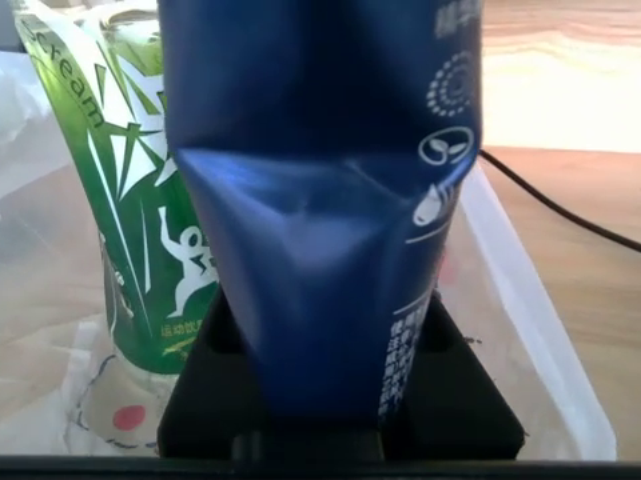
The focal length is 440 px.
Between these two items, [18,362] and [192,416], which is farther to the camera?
[18,362]

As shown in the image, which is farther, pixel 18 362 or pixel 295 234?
pixel 18 362

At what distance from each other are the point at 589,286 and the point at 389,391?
0.24m

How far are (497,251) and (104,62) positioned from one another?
0.472 feet

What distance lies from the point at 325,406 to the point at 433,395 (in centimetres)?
1.9

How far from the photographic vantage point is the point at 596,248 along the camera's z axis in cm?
29.9

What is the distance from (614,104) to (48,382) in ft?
1.61

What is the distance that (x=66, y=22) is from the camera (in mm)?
114

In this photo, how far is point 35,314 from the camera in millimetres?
194

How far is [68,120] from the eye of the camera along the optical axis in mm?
135

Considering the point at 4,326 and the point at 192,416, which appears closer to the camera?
the point at 192,416

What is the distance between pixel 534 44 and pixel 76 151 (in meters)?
0.41

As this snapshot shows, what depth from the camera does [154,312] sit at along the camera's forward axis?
168mm

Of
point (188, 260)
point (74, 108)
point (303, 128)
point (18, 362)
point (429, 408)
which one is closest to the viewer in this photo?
point (303, 128)

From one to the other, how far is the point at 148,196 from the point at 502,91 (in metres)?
0.39

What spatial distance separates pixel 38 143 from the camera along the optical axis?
0.18 metres

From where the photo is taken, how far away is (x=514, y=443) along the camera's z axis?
6.7 cm

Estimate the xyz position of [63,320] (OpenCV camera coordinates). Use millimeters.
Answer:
(-127, 40, 207)

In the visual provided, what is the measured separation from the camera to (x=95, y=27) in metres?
0.12

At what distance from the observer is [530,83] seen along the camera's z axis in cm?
42.4

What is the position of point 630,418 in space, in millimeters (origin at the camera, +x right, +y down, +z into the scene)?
(126, 73, 191)

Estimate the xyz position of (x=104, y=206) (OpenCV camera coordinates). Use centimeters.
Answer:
(-7.6, -1.2, 15.0)

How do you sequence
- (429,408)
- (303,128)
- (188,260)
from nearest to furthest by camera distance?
(303,128) → (429,408) → (188,260)
